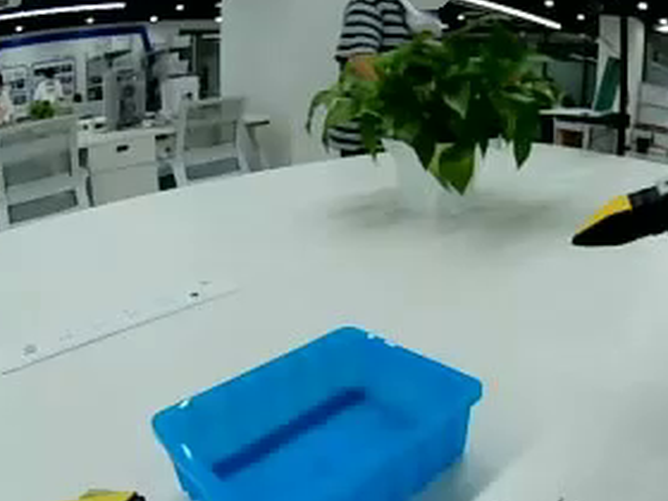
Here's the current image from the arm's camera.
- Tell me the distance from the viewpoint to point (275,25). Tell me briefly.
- Point (275,25) lies at roughly 3.169 m from the camera.
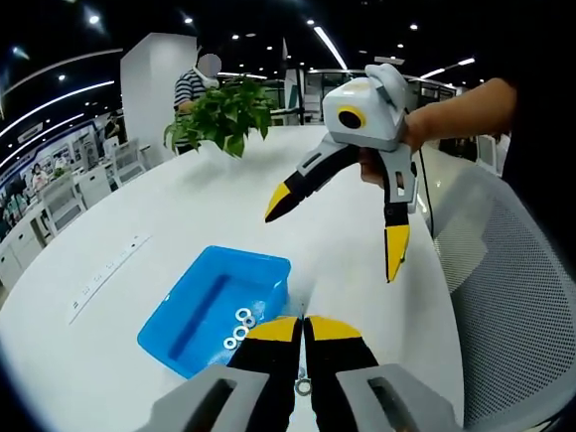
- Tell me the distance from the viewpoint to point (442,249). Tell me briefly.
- Point (442,249) lies at roughly 0.327 m from the camera.
